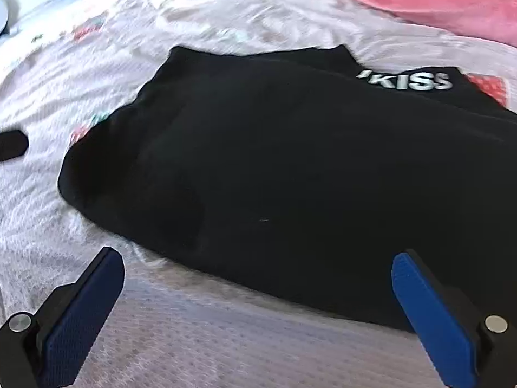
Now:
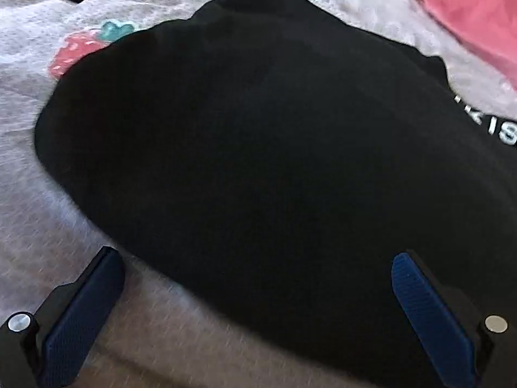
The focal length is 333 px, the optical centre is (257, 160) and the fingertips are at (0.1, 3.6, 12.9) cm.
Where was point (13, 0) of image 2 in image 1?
[36, 117]
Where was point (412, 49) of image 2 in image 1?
[315, 50]
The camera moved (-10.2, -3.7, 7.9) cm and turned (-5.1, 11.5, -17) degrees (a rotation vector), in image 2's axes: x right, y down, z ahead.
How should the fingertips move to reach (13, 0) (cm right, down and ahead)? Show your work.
Match in image 1: (36, 117)
Lens distortion: too large to triangulate
Depth ≈ 17.5 cm
Right of the camera ≈ -18.1 cm
Down from the camera ≈ -11.9 cm
Offset = (right, down, depth) - fingertips = (-18.1, -11.9, 17.5) - (0.1, 3.6, 12.9) = (-18.2, -15.5, 4.6) cm
Between the fingers? no
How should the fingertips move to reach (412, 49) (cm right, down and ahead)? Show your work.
Match in image 1: (315, 50)
Lens distortion: too large to triangulate
Depth ≈ 24.9 cm
Right of the camera ≈ 13.1 cm
Down from the camera ≈ -9.5 cm
Offset = (right, down, depth) - fingertips = (13.1, -9.5, 24.9) - (0.1, 3.6, 12.9) = (13.0, -13.1, 12.0) cm
Between the fingers? no
